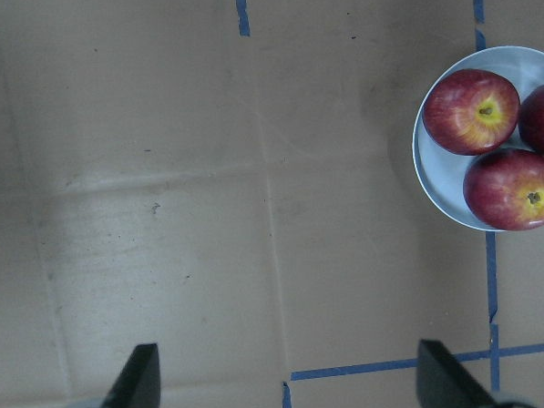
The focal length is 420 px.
State the gripper-frame displacement from the fingertips to the plate at x=434, y=177. right by 0.174m, up by 0.055m and forward by 0.284m
